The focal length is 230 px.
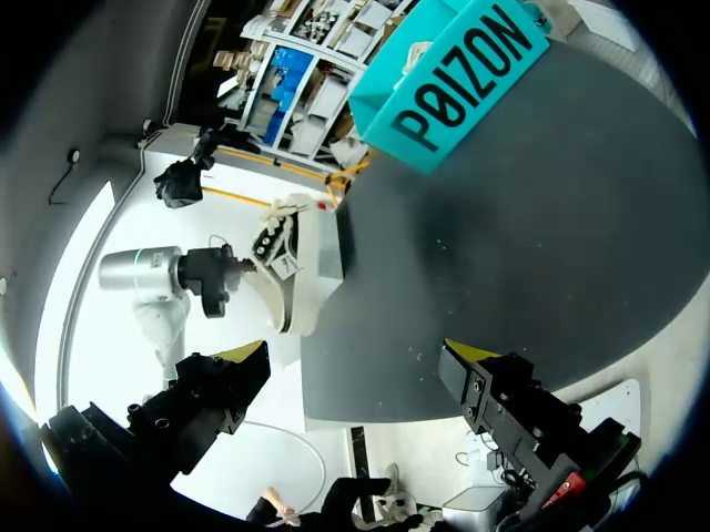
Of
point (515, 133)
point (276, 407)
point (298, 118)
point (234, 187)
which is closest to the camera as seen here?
point (515, 133)

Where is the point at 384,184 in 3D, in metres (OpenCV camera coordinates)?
(0.070, -0.200, 0.571)

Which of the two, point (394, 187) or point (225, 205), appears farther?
point (225, 205)

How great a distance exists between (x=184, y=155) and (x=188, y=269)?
2402 mm

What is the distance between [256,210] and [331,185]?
32.00 inches

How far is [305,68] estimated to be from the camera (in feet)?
5.059

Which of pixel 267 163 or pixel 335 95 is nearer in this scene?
pixel 335 95

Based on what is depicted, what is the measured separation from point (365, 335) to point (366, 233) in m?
0.257

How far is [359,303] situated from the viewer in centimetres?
55.4

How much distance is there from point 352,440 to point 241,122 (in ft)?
10.291

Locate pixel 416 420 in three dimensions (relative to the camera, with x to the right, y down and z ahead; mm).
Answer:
(98, 259, 313)

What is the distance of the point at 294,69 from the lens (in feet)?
5.017

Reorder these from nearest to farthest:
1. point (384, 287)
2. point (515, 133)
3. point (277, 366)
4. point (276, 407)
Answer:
point (515, 133) < point (384, 287) < point (276, 407) < point (277, 366)

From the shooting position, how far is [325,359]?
658 millimetres

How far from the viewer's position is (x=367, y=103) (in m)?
0.525

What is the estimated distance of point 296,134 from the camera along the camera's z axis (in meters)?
2.047

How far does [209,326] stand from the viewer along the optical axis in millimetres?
1408

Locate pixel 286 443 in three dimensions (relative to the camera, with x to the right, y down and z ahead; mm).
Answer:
(-483, 1250, 1210)

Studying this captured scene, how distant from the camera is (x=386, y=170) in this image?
575mm

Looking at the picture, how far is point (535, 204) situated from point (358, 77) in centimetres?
216.2

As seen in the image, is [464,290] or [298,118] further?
[298,118]

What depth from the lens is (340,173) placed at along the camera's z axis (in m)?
2.276

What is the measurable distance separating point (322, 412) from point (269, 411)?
102.2cm
